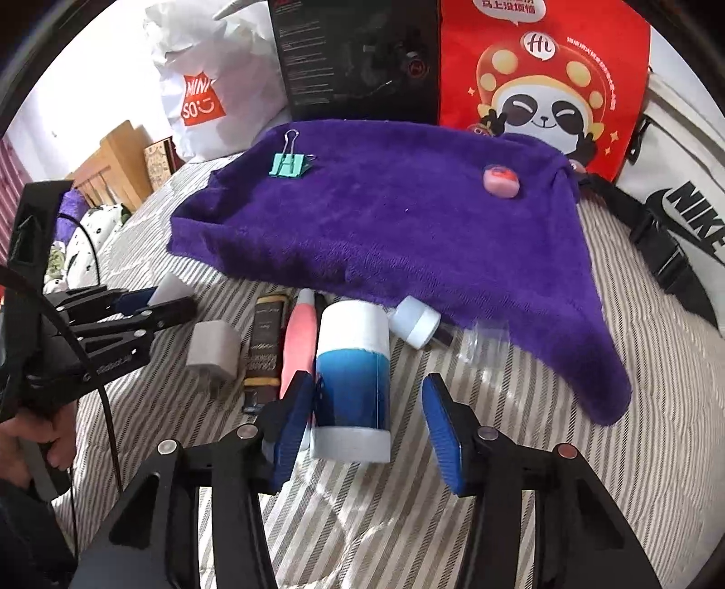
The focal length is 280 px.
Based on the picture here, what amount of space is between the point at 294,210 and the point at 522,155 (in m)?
0.231

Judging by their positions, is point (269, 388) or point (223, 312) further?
point (223, 312)

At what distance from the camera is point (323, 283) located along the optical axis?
17.3 cm

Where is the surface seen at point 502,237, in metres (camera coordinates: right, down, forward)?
(0.103, -0.054, 0.190)

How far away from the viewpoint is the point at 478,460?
0.204 ft

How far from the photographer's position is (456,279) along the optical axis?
0.133 metres

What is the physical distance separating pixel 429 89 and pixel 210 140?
315mm

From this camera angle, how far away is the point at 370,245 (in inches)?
7.72

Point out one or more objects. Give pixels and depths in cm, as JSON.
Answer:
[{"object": "dark gold-lettered bottle", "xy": [267, 344], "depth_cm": 15.4}, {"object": "small white cap", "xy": [414, 321], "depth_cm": 14.1}, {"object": "pink tube", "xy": [299, 335], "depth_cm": 14.2}, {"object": "white block", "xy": [213, 349], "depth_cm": 13.8}, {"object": "blue-and-white cylinder", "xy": [353, 376], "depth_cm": 11.4}]

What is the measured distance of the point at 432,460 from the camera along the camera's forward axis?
121mm

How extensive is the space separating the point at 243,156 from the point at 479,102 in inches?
10.42

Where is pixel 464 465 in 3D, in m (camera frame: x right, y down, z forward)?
(0.025, 0.041, 0.061)

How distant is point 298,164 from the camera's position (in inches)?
10.12

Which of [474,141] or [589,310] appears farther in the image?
[474,141]

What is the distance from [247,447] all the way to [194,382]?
12.1 centimetres

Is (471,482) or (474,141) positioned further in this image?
(474,141)

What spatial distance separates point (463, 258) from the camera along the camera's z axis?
7.15 inches

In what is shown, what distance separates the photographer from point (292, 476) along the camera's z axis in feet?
0.397
